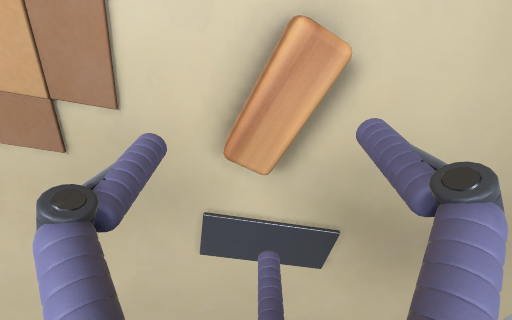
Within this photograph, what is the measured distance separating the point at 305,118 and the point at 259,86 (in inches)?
1.78

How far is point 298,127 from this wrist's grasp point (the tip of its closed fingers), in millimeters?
90

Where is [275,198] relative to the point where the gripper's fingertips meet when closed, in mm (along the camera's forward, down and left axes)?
(167, 33, -20)

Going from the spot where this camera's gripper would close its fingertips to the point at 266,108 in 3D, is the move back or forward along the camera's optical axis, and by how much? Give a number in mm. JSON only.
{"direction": "forward", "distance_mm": 65}

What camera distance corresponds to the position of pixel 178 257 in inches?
14.08

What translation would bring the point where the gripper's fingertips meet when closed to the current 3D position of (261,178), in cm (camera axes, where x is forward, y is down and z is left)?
(15.1, 0.7, -0.2)

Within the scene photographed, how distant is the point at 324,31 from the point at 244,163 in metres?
0.121

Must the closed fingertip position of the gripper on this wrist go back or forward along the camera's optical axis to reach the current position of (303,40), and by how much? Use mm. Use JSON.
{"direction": "forward", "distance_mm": 38}

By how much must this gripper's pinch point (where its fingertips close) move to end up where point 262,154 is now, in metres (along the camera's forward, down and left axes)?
(0.087, -0.019, -0.002)

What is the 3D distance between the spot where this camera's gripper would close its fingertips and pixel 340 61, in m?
0.111

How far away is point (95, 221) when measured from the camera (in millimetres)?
75

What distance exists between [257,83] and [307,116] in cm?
5.0

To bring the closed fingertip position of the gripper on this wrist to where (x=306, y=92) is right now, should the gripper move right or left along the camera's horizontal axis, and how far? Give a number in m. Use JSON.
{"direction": "right", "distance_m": 0.035}

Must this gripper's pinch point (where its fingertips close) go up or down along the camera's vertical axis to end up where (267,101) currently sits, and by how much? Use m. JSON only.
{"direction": "up", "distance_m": 0.059}

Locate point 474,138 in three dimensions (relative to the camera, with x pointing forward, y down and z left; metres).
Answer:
(0.251, -0.022, -0.225)

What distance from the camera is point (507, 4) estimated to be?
190mm

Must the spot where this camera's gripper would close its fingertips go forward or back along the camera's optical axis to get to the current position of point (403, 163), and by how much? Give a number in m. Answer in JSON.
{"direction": "back", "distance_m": 0.051}

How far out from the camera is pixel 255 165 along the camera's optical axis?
22.3 centimetres

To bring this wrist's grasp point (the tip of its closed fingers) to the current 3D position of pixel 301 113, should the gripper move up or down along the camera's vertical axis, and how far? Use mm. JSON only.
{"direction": "up", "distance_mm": 51}

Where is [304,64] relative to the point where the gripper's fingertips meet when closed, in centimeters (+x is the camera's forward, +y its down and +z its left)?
(4.7, -8.2, -3.1)
